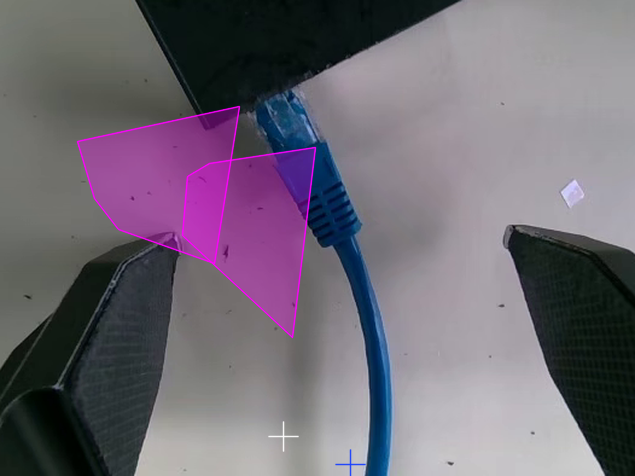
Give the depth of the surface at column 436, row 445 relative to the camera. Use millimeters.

126

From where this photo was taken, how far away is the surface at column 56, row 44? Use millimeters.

87

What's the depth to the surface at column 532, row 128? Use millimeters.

117

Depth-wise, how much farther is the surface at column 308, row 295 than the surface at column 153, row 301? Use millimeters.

26

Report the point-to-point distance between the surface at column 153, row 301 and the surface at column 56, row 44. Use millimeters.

52

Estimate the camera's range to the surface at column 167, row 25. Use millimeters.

74

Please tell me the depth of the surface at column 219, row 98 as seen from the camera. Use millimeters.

79

